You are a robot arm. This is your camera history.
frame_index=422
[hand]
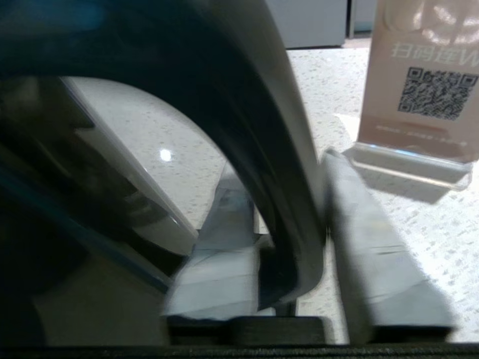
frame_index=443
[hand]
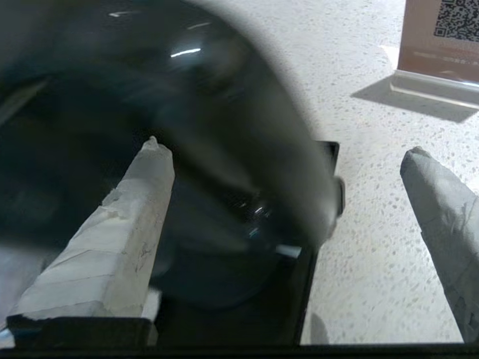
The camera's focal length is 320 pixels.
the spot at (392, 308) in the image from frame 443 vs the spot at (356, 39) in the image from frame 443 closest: the spot at (392, 308) in the image from frame 443
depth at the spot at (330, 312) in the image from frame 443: 237 mm
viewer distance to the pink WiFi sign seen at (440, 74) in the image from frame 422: 196 mm
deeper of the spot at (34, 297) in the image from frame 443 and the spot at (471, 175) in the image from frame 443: the spot at (471, 175) in the image from frame 443
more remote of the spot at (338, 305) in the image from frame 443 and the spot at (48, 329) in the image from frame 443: the spot at (338, 305) in the image from frame 443
